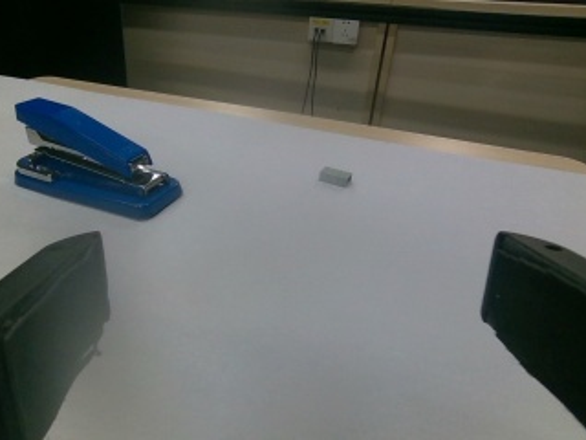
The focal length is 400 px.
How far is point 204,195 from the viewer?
30.0cm

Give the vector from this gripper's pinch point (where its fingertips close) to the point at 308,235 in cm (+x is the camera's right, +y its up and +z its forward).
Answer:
(1.1, -0.2, 15.3)

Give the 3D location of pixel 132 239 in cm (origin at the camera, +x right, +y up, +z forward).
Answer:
(-10.3, -1.2, 24.7)

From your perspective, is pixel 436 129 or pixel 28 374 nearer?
pixel 28 374

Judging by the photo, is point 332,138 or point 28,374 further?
point 332,138

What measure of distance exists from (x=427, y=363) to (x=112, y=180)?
9.02 inches

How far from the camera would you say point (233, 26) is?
1452 millimetres

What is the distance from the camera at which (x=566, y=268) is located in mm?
77

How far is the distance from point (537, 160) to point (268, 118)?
0.310 m

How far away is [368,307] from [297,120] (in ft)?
1.147

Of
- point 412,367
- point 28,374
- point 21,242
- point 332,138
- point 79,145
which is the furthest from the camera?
point 332,138

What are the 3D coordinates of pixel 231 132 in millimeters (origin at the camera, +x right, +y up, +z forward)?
(-64, 90, 409)

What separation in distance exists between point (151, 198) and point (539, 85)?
1.432 meters

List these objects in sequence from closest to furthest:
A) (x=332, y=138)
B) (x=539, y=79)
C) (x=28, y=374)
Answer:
(x=28, y=374), (x=332, y=138), (x=539, y=79)

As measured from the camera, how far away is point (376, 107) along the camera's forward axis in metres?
1.492

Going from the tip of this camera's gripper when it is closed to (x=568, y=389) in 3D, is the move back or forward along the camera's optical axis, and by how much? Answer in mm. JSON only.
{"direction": "back", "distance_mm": 38}

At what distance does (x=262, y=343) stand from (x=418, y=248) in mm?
127

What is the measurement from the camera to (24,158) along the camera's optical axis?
297 mm

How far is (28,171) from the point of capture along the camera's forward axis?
28.5 centimetres

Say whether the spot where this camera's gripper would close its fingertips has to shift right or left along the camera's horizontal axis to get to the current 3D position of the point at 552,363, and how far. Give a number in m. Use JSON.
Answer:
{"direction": "right", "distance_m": 0.049}

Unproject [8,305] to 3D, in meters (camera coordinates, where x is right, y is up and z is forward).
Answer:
(-0.044, -0.013, 0.057)

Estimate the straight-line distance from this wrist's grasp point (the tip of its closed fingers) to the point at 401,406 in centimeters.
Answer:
10.0

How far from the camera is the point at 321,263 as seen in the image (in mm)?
242

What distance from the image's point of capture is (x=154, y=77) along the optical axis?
163.4 cm

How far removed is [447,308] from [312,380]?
8.8 cm

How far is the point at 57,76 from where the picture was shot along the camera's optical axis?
3.461ft

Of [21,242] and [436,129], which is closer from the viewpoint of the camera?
[21,242]
